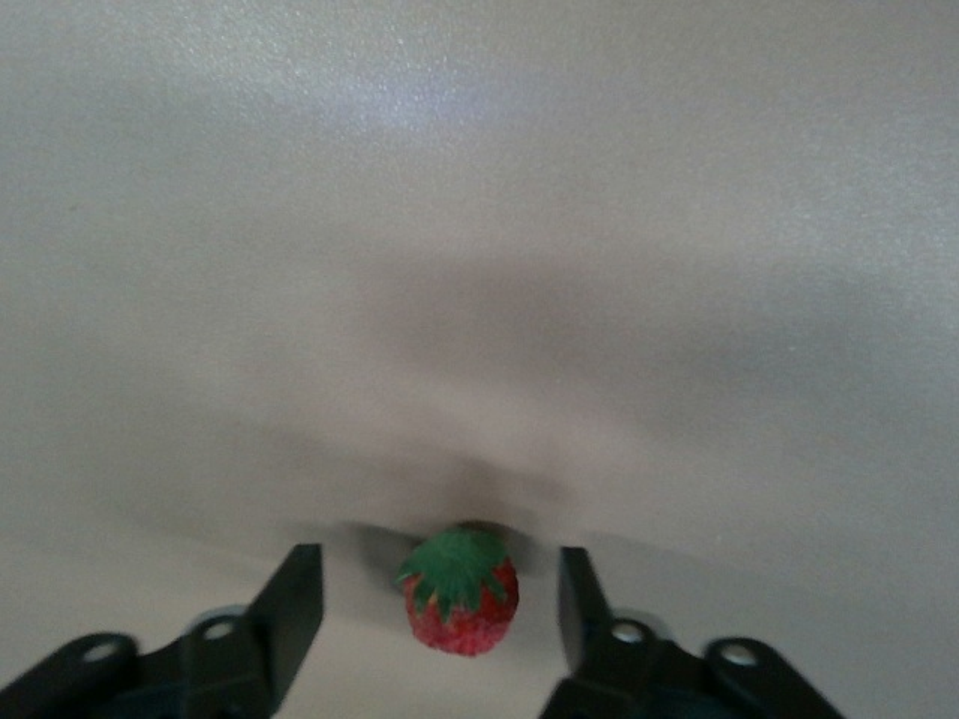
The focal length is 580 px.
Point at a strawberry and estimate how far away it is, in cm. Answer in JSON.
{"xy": [457, 577], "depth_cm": 14.6}
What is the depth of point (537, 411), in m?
0.153
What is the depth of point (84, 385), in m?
0.160
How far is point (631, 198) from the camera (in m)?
0.136
